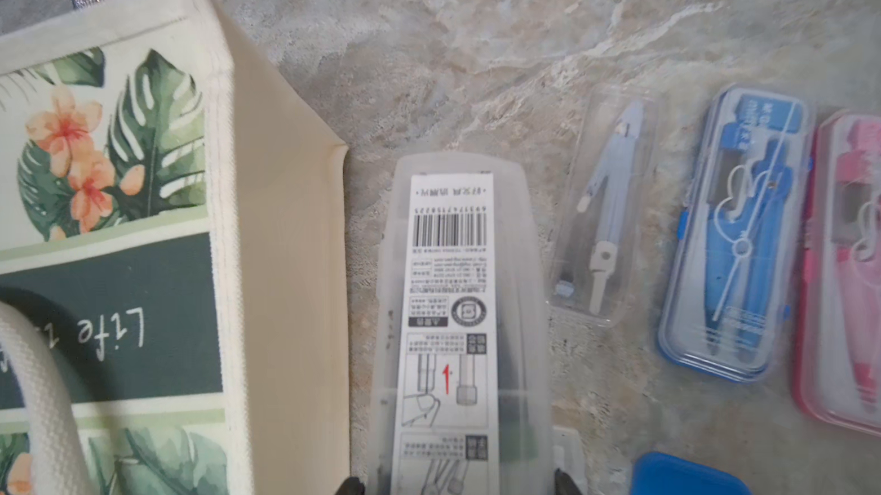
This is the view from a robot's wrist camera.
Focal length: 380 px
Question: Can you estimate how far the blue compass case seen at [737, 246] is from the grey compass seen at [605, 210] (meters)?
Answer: 0.068 m

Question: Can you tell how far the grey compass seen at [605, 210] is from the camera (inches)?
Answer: 9.0 in

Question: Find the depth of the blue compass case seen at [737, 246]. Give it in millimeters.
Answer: 198 mm

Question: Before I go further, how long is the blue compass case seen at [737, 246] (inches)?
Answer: 6.2 in

